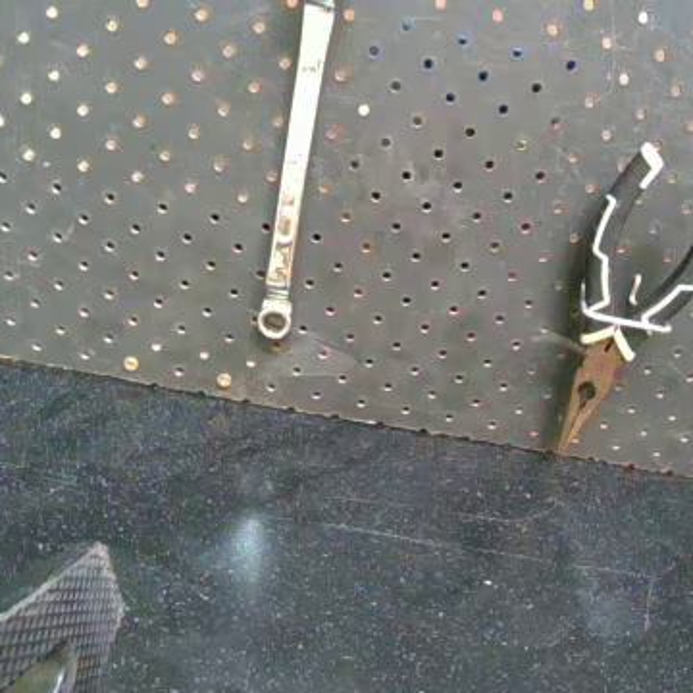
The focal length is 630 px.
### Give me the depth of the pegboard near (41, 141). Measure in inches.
Depth: 12 inches.

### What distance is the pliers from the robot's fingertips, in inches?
Something like 10 inches.

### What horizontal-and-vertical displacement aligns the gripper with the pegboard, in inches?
7 inches to the left and 1 inch up to line up with the pegboard.

